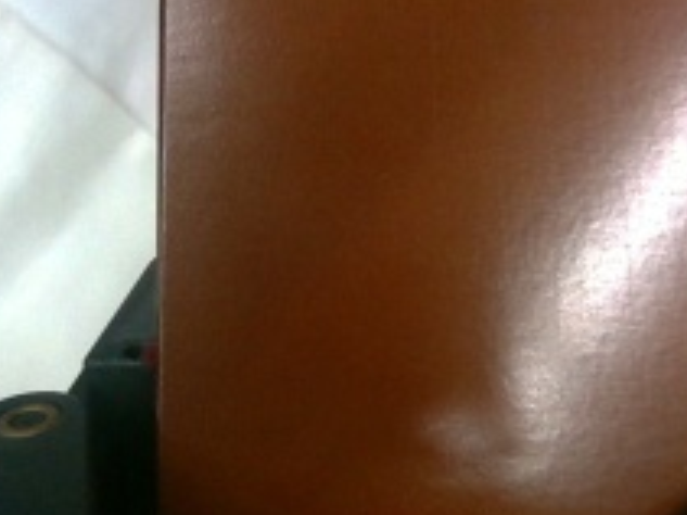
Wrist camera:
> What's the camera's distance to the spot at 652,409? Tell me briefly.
7.1cm from the camera.
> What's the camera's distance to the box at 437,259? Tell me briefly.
7.2cm from the camera.
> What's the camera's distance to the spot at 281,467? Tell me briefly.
7.0cm from the camera.
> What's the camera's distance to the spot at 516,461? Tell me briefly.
7.0cm from the camera.
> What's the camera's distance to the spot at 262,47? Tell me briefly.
7.4cm from the camera.
